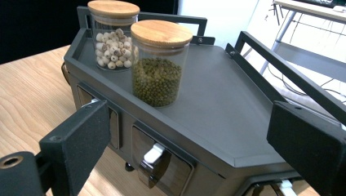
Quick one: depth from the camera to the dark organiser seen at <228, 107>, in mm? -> approximately 243 mm
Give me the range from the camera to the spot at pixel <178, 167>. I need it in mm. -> approximately 193 mm
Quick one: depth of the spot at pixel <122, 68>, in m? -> approximately 0.274 m
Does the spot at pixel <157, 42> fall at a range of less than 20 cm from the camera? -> yes
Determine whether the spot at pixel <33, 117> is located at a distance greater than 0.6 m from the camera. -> no
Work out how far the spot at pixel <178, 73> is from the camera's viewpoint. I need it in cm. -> approximately 20.2 cm
